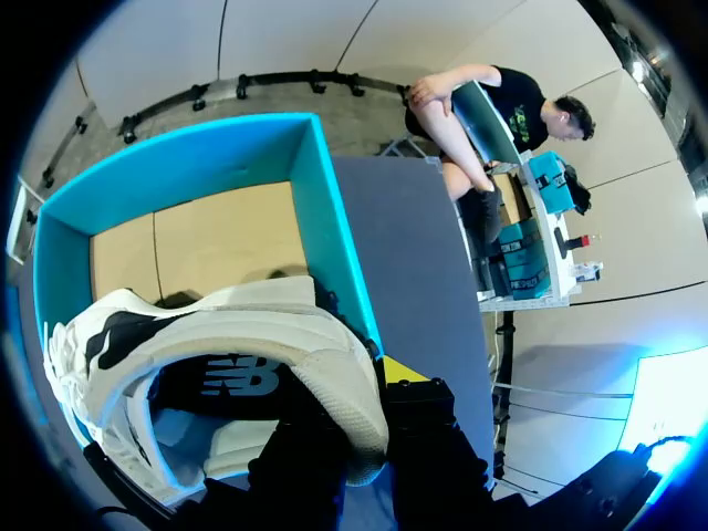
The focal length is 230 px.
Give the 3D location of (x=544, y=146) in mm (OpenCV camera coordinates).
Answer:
(1300, -929, 1165)

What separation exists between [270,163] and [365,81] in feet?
5.94

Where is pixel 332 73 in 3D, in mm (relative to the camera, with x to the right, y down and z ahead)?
(-265, -1443, 1221)

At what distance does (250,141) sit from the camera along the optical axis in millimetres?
187

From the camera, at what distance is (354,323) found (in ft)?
0.67

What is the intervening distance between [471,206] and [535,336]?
48.98 inches

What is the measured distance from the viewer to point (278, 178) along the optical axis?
28.7 centimetres

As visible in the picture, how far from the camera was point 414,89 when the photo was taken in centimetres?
57.3

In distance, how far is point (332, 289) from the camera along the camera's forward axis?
0.24 metres

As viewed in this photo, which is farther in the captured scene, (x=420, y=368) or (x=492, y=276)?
(x=492, y=276)

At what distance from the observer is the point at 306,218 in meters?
0.26

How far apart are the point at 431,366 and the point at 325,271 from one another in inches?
10.36

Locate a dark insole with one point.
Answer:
[226, 382]

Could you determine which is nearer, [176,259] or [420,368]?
[176,259]

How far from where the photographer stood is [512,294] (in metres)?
1.16

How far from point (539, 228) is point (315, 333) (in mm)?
1614

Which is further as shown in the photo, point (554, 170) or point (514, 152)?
point (554, 170)

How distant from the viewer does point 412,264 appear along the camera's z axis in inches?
15.11
